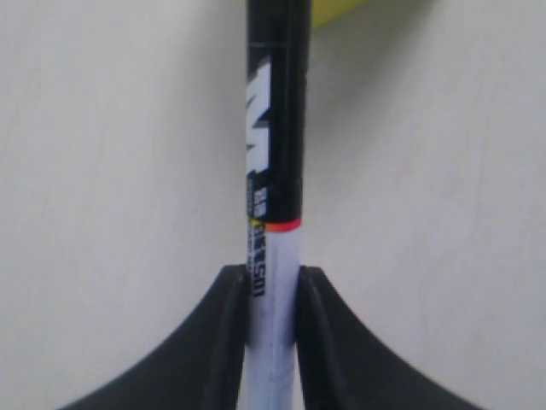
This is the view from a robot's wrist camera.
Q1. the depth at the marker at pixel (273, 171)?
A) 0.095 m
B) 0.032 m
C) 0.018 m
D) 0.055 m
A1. A

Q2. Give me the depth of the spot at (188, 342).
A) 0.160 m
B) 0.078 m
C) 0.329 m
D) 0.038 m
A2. B

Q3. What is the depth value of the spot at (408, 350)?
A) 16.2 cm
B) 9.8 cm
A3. A

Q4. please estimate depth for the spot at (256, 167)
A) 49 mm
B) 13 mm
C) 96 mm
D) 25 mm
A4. C

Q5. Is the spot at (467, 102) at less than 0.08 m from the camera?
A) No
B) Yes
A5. A

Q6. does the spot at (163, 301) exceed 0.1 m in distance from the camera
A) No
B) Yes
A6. B

